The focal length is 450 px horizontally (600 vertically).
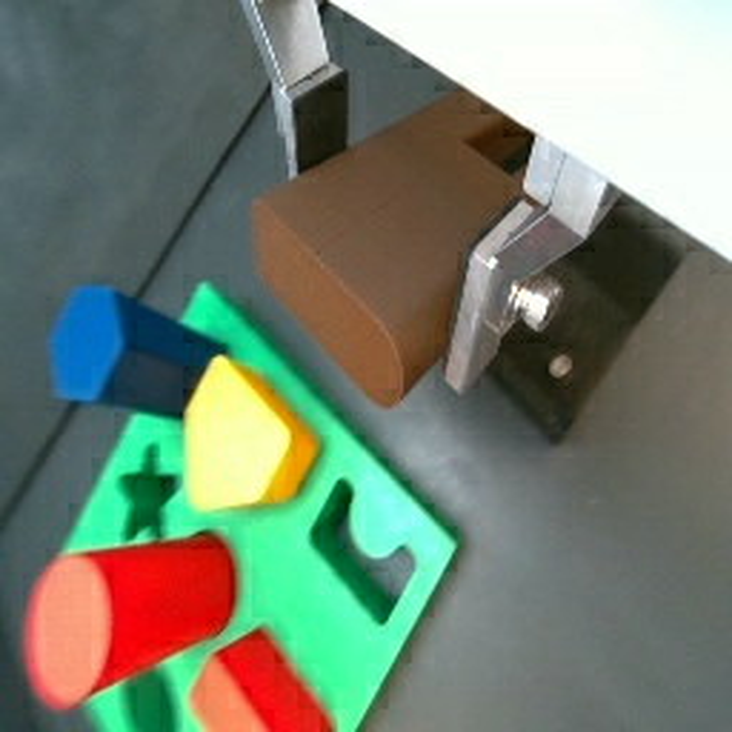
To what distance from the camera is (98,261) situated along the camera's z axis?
15.61 inches

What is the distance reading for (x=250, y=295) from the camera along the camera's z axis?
381mm

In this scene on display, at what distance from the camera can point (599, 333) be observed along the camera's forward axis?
284 mm

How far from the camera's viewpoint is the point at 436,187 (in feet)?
0.53

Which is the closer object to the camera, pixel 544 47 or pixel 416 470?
pixel 544 47

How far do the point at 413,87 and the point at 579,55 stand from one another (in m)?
0.33

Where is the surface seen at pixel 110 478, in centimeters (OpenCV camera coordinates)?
(-18.9, 6.3, 33.9)

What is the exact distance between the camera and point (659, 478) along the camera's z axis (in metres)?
0.27

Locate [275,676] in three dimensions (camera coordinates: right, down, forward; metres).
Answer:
(-0.047, 0.132, 0.255)

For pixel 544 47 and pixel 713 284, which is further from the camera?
pixel 713 284

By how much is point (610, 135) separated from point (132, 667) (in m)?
0.25

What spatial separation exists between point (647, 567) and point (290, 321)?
275 mm

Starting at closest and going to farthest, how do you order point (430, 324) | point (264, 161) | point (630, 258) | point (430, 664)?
point (430, 324)
point (630, 258)
point (430, 664)
point (264, 161)

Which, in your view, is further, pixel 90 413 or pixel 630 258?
pixel 90 413

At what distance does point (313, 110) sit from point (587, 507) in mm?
241

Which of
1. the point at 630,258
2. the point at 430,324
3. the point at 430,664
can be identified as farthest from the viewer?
the point at 430,664

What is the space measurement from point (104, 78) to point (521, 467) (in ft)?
1.29

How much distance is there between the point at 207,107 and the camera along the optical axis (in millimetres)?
389

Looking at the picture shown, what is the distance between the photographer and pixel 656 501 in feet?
0.88

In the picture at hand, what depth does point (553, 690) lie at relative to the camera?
0.885 ft

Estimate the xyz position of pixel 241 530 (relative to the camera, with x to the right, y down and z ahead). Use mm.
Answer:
(-77, 80, 297)

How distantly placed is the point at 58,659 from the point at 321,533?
14.9 centimetres

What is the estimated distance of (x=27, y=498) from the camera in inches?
16.93
